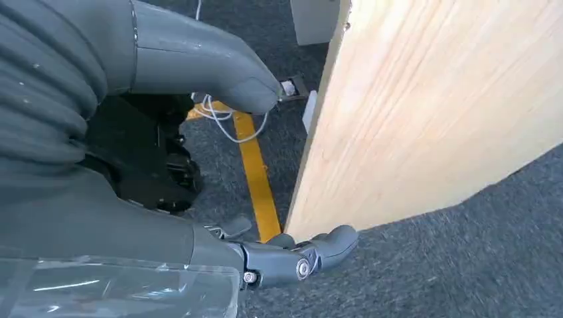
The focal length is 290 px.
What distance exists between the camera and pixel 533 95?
392 millimetres

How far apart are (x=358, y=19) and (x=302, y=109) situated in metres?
0.79

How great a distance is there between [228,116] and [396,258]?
65.1cm

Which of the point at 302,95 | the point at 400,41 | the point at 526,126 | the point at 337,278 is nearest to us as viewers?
the point at 400,41

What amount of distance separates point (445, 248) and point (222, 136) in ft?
2.45

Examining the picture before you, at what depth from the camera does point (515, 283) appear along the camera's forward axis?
82.7cm

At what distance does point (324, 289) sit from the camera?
28.60 inches

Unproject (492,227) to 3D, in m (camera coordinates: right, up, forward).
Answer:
(0.670, -0.212, 0.903)

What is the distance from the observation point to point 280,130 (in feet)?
3.06

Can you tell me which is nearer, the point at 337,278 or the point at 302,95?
the point at 337,278

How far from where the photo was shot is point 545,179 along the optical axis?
1.04m

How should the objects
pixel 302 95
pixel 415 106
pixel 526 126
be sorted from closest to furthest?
pixel 415 106, pixel 526 126, pixel 302 95

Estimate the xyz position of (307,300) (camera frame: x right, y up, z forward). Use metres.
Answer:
(0.062, -0.346, 0.707)

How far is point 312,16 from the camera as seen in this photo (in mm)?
1076

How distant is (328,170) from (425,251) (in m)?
0.59

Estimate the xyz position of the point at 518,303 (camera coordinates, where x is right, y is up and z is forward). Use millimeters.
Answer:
(665, -401, 802)

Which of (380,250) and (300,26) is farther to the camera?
(300,26)

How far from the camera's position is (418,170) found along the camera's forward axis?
0.53 meters

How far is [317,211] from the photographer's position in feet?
1.84

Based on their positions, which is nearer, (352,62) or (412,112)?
(352,62)

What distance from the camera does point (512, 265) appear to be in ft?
2.80

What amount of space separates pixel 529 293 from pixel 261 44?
1.18 meters

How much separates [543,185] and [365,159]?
102.9 cm
